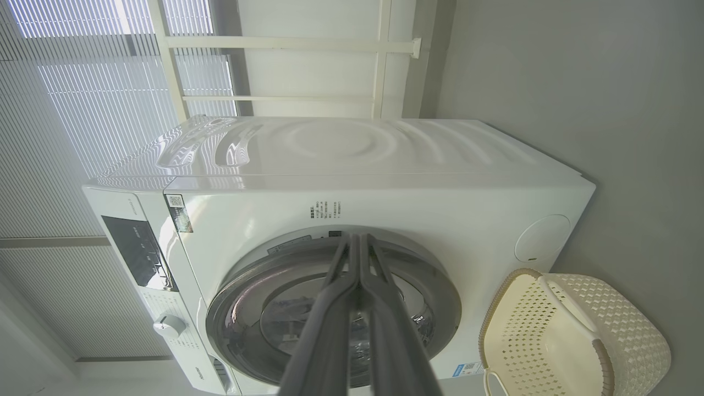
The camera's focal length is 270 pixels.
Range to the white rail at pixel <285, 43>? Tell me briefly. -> The z-distance from the camera to the white rail at pixel <285, 43> is 36.7 in.
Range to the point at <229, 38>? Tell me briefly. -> The z-distance from the camera to the point at <229, 38> is 36.2 in.
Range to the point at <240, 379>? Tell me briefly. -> The z-distance from the camera to the point at <240, 379> is 23.8 in.
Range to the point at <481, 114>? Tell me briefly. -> The z-distance from the camera to the point at <481, 114> is 29.8 in.
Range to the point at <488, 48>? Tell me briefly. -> The z-distance from the camera to the point at <488, 48> is 28.0 in.
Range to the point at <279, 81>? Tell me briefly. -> The z-distance from the camera to the point at <279, 81> is 40.3 in.
